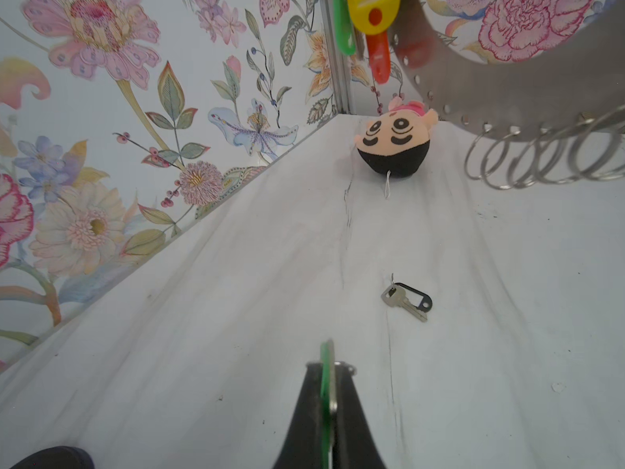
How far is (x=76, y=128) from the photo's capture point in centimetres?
39.9

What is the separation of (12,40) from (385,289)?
1.726 feet

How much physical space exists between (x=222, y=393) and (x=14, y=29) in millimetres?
467

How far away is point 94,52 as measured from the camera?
0.392 metres

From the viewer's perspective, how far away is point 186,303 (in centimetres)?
37.4

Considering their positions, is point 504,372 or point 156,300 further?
point 156,300

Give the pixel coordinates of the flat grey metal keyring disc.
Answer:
(560, 100)

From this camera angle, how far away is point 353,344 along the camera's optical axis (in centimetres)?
27.5

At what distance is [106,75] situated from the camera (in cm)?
40.8

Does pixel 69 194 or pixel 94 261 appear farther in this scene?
pixel 94 261

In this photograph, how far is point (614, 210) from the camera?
30.5 cm

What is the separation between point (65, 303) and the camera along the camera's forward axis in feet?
1.440

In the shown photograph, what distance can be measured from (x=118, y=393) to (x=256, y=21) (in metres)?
0.627

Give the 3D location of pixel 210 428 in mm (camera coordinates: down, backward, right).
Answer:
(167, -256, -93)

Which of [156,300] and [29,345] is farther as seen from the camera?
[29,345]

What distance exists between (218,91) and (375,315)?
0.496 meters

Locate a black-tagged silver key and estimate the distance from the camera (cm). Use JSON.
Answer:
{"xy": [406, 301], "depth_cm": 29.0}

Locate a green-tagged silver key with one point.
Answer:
(327, 352)

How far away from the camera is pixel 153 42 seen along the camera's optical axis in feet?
1.437

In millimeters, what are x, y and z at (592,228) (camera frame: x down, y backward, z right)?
(-7, -296, 333)
